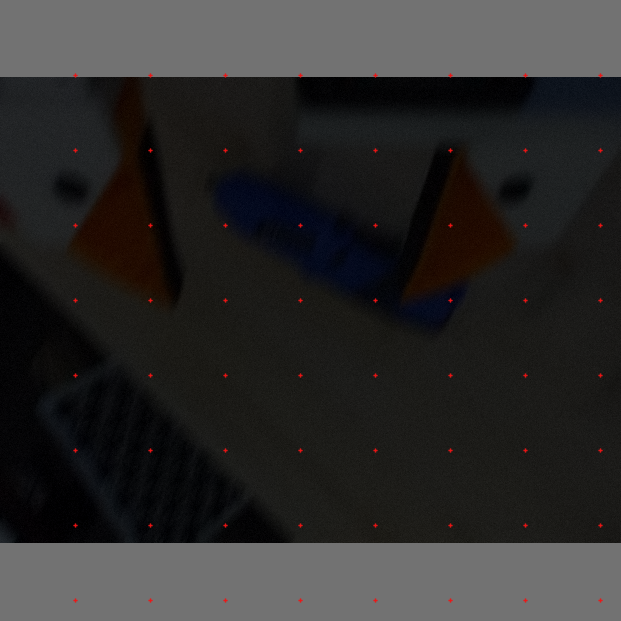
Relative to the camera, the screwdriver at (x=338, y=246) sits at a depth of 33.9 centimetres.
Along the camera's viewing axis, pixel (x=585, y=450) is 35.2 centimetres out.
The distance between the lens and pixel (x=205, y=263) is 44.7 centimetres.
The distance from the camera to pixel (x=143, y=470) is 139.7 centimetres.
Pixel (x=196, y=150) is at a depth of 40.9 centimetres.
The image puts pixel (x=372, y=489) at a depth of 45.5 centimetres.
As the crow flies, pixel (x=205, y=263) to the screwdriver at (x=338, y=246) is 16.0 centimetres.
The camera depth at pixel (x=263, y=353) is 45.4 centimetres.
